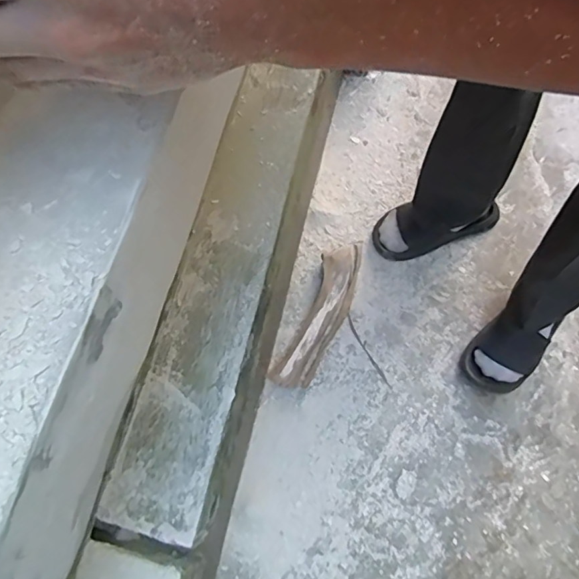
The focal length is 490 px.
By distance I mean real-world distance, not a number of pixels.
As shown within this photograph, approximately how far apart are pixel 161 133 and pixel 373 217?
879 mm

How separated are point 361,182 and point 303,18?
0.971 metres

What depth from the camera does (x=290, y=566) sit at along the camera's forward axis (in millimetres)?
875

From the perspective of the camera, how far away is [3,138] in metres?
0.265

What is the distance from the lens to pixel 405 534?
2.931 feet

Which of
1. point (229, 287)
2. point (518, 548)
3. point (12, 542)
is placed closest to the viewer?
point (12, 542)

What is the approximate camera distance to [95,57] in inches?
7.42

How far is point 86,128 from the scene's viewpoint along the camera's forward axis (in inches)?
10.35

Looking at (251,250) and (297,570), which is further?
(297,570)

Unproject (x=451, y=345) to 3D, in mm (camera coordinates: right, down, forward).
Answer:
(329, 111, 984)

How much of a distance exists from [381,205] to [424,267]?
0.575ft

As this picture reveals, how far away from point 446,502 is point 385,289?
0.421 metres

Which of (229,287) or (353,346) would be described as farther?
(353,346)

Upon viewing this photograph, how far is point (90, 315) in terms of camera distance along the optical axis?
228 mm

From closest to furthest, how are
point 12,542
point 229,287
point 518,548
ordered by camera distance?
point 12,542 → point 229,287 → point 518,548

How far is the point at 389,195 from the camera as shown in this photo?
1.113 metres

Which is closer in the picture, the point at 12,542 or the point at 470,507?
the point at 12,542

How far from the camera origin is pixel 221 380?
0.491 metres

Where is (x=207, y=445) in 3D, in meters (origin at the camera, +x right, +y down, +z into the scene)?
(-0.077, 0.146, 0.472)

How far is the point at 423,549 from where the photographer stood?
0.884 metres

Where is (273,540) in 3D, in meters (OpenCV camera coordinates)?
(-0.026, 0.442, 0.888)

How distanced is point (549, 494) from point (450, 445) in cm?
18.8

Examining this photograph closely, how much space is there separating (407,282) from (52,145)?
2.854 feet
